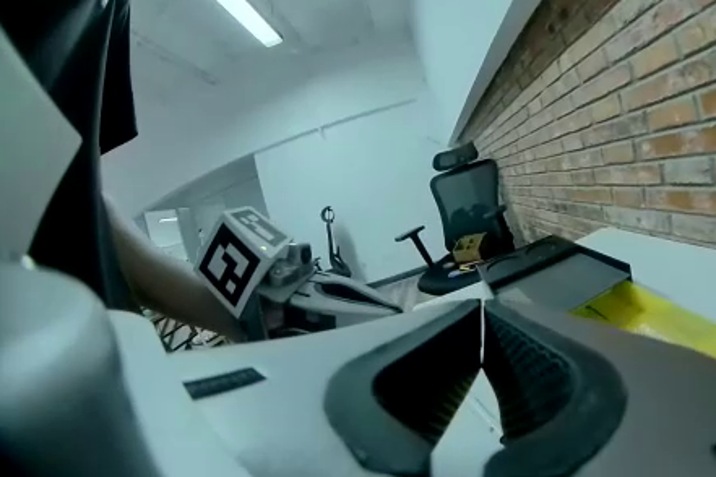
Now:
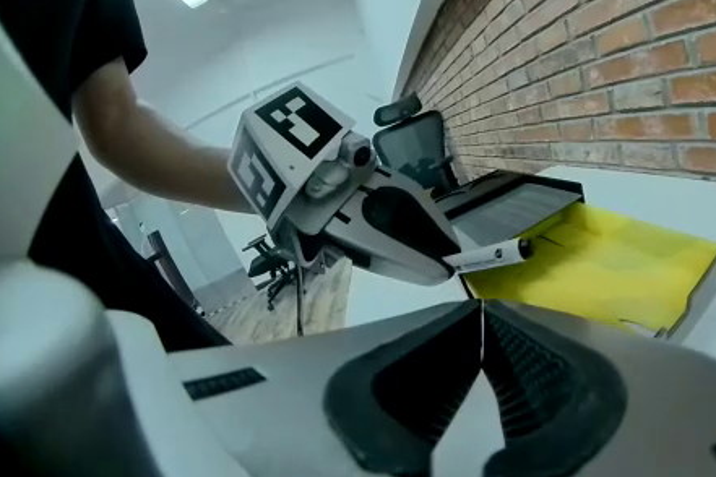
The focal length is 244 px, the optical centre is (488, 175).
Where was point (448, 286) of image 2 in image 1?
hidden
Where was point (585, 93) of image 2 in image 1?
[637, 163]
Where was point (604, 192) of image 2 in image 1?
[651, 269]
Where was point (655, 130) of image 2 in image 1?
[703, 205]
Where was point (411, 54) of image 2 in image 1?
[469, 107]
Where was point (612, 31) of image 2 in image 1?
[664, 109]
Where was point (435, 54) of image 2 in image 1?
[493, 108]
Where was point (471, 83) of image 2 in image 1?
[526, 140]
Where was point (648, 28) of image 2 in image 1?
[697, 109]
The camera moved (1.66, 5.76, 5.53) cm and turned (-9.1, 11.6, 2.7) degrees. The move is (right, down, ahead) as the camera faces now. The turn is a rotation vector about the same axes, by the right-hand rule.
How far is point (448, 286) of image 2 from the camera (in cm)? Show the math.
In image 1: hidden, so can't triangulate
Estimated depth ≈ 33.1 cm
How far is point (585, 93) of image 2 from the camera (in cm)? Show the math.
In image 1: (637, 163)
Lens distortion: too large to triangulate
Estimated depth ≈ 51.8 cm
